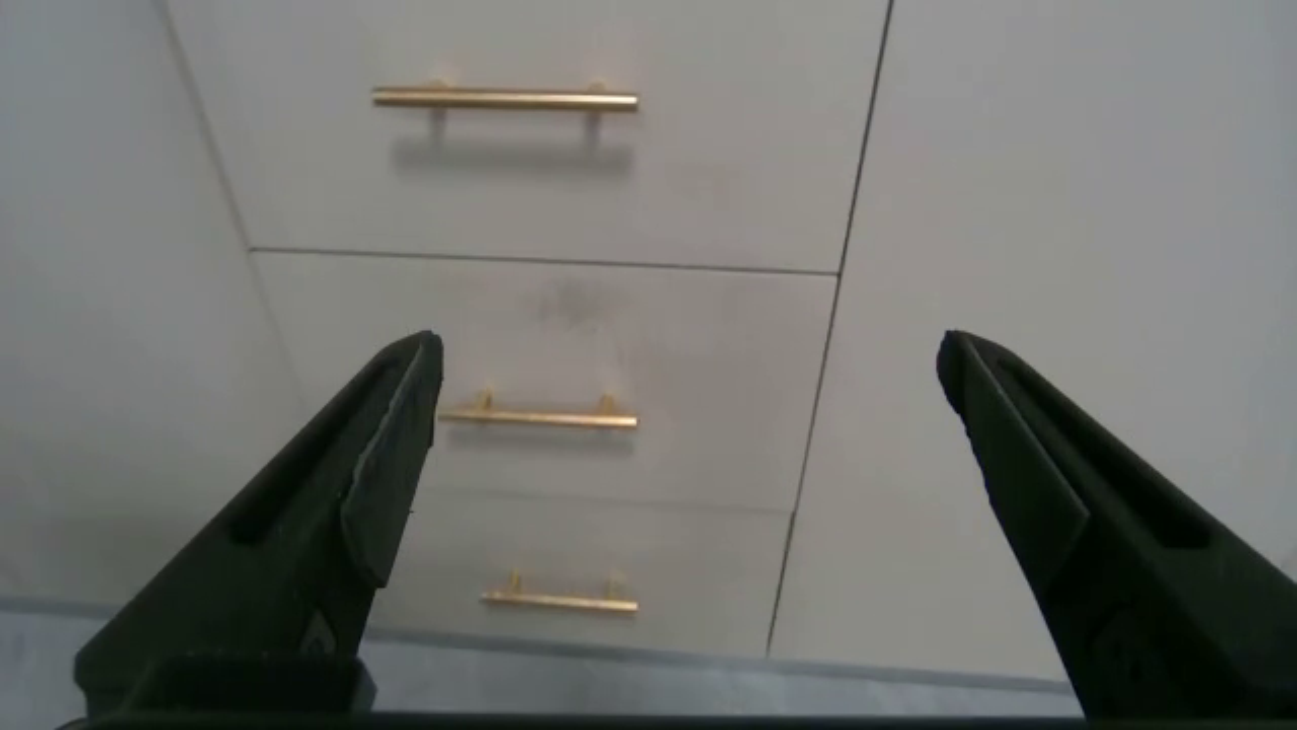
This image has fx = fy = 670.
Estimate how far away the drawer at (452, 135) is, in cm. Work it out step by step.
True span ≈ 39.7 cm
Edges: (213, 135), (862, 135)
Apparent span = 862 − 213 = 649 px
Distance from the camera = focal length × true span ÷ apparent span = 670 × 39.7 ÷ 649 = 41.0 cm
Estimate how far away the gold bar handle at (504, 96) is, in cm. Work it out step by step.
True span ≈ 15.1 cm
Edges: (371, 93), (637, 100)
Apparent span = √((637 − 371)² + (100 − 93)²) = 266 px
Distance from the camera = focal length × true span ÷ apparent span = 670 × 15.1 ÷ 266 = 38.0 cm
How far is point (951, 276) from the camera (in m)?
0.444
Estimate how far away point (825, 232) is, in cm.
42.9
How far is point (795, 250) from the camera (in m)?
0.438
